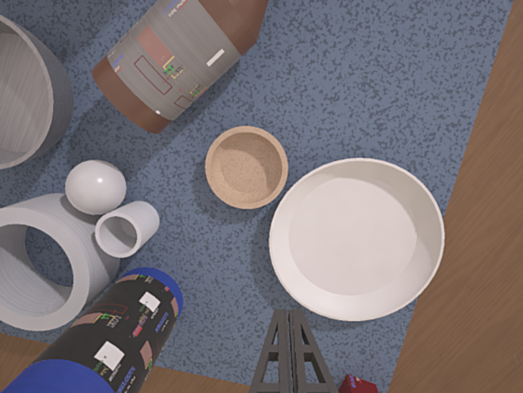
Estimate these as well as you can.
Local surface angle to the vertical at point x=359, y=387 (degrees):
0°
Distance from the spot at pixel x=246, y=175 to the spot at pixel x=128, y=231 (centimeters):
11 centimeters
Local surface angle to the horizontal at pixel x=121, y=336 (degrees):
90°
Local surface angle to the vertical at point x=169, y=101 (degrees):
36°
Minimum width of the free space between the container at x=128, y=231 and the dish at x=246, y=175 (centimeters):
6 centimeters
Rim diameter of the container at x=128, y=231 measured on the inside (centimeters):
3 centimeters
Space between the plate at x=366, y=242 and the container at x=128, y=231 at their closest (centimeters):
10 centimeters
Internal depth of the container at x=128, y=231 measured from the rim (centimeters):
3 centimeters
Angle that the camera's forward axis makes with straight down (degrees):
13°
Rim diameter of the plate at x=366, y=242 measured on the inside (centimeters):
13 centimeters
